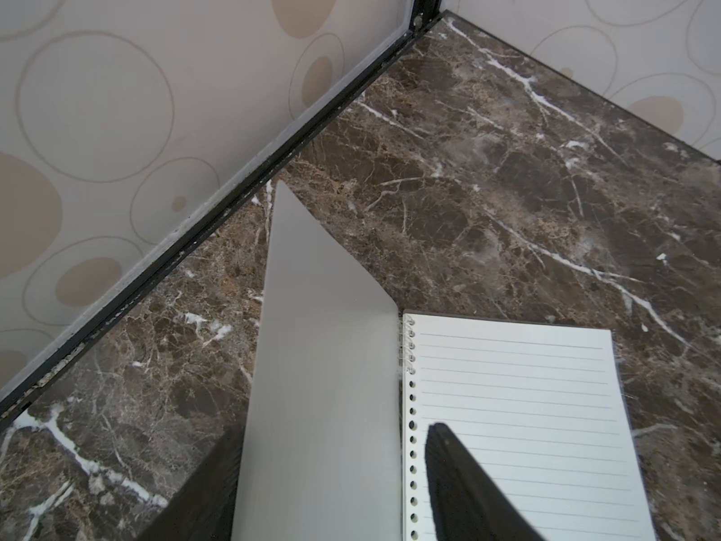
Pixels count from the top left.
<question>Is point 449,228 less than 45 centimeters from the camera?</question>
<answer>yep</answer>
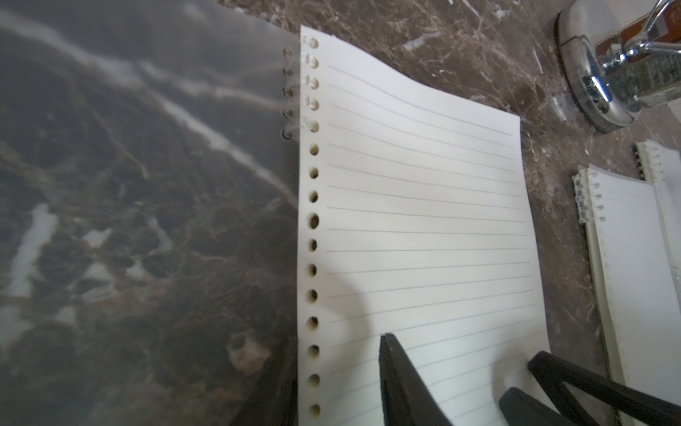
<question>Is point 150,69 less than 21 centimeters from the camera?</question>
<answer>yep</answer>
